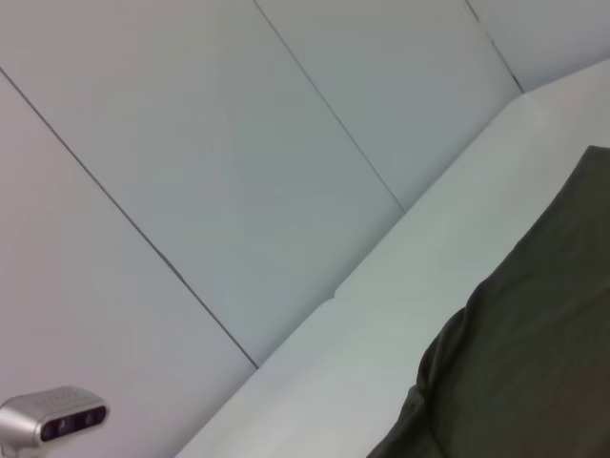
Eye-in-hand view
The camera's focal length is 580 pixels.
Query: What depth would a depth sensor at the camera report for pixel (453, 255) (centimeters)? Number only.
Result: 75.4
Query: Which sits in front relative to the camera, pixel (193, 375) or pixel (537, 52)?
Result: pixel (193, 375)
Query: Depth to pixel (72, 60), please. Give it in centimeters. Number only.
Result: 79.6
